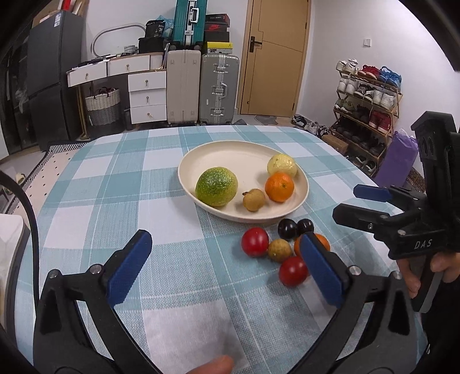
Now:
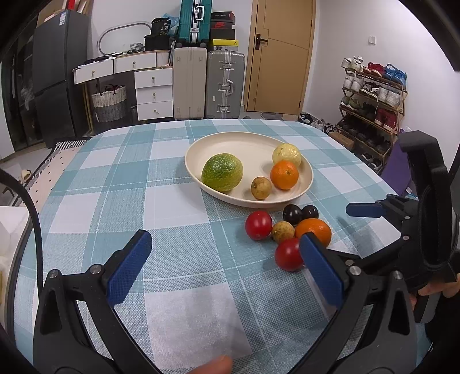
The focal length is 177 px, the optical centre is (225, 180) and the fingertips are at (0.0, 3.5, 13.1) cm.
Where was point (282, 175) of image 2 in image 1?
[277, 188]
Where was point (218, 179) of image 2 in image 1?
[212, 195]
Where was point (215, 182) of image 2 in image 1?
[209, 197]
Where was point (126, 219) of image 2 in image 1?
[120, 235]
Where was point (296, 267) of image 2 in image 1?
[293, 284]
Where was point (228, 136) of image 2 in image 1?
[222, 145]
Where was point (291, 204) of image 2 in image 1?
[286, 219]
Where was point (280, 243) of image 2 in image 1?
[277, 263]
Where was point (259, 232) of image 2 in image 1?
[255, 250]
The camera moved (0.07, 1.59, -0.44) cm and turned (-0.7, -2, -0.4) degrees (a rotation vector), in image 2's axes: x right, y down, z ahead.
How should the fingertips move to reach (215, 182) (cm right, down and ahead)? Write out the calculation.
Same point in image 1: (209, 197)
Lens distortion: small
With the camera's turn undone = (209, 197) rotated by (0.7, 2, 0.4) degrees = (215, 195)
Parallax in y = 195 − 182 = 13 px
Pixels from centre = 195 − 180 = 15 px
Depth = (focal length × move down − pixels from centre × move ahead) / parallax = (177 × 1.59 − 15 × (-0.44)) / 13 = (281.43 − (-6.6)) / 13 = 288.03 / 13 = 22.2 cm
Right of the camera = (x − centre x) × depth / focal length = (215 − 225) × 22.2 / 177 = -1.3 cm
Down from the camera = (y − centre y) × depth / focal length = (182 − 180) × 22.2 / 177 = 0.3 cm
Offset = (right, down, depth) − fingertips = (-1.3, 0.3, 22.2) − (0.0, 3.5, 13.1) = (-1.3, -3.2, 9.1) cm
Between the fingers? no
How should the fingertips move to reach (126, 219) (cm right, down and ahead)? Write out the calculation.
Same point in image 1: (120, 235)
Lens distortion: too large to triangulate
Estimated depth ≈ 19.5 cm
Right of the camera ≈ -12.5 cm
Down from the camera ≈ 4.9 cm
Offset = (right, down, depth) − fingertips = (-12.5, 4.9, 19.5) − (0.0, 3.5, 13.1) = (-12.5, 1.4, 6.4) cm
Between the fingers? no
